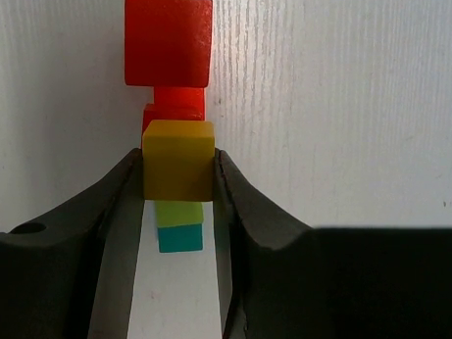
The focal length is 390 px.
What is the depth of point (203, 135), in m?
0.136
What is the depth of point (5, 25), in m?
0.195
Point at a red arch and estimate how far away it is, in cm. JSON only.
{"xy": [168, 40], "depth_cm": 10.7}
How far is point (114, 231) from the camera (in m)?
0.083
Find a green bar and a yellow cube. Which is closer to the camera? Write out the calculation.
Green bar: pixel (178, 214), depth ~ 19.7 cm
Yellow cube: pixel (177, 160), depth ~ 13.5 cm
Comparison: 13.5 < 19.7
Closer: yellow cube
